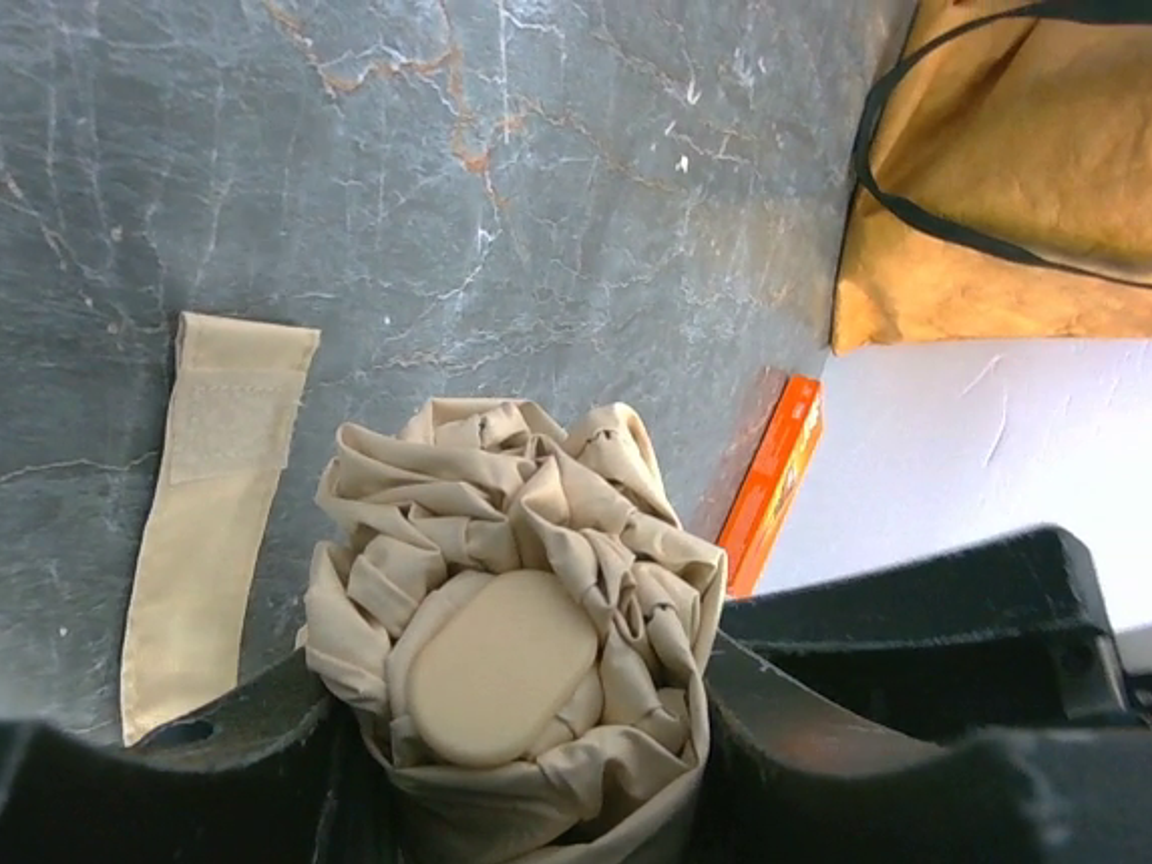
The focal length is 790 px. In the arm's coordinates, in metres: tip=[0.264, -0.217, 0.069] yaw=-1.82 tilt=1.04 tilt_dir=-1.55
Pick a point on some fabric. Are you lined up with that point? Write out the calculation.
Fabric: pixel (541, 858)
Where the gripper would land, going straight down: (293, 488)
Offset right in the image ~ -0.052 m, ignoring height (the point only appears right of the landing spot because of the viewpoint)
Offset up in the image ~ 0.018 m, ignoring height (the point only appears below the landing spot because of the viewpoint)
Image right, in the arm's axes = (cos(yaw), sin(yaw)) = (cos(-1.82), sin(-1.82)) = (-0.247, -0.969)
Image up, in the arm's axes = (-sin(yaw), cos(yaw)) = (0.969, -0.247)
Move = offset right * image right + offset up * image up = -0.052 * (-0.247, -0.969) + 0.018 * (0.969, -0.247) = (0.030, 0.046) m
New position = tip + move = (0.264, -0.217) + (0.030, 0.046) = (0.294, -0.171) m
Length of the move = sqrt(0.030**2 + 0.046**2) = 0.055 m
Lined up (within 0.02 m)? 0.055 >= 0.02, so no
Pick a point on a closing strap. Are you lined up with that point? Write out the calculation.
Closing strap: pixel (242, 370)
Where the gripper would land, going straight down: (293, 488)
Offset right in the image ~ -0.006 m
Offset up in the image ~ 0.032 m
Image right, in the arm's axes = (cos(yaw), sin(yaw)) = (cos(-1.82), sin(-1.82)) = (-0.247, -0.969)
Image up, in the arm's axes = (-sin(yaw), cos(yaw)) = (0.969, -0.247)
Move = offset right * image right + offset up * image up = -0.006 * (-0.247, -0.969) + 0.032 * (0.969, -0.247) = (0.032, -0.002) m
New position = tip + move = (0.264, -0.217) + (0.032, -0.002) = (0.296, -0.219) m
Length of the move = sqrt(0.032**2 + (-0.002)**2) = 0.032 m
Lined up (within 0.02 m)? 0.032 >= 0.02, so no
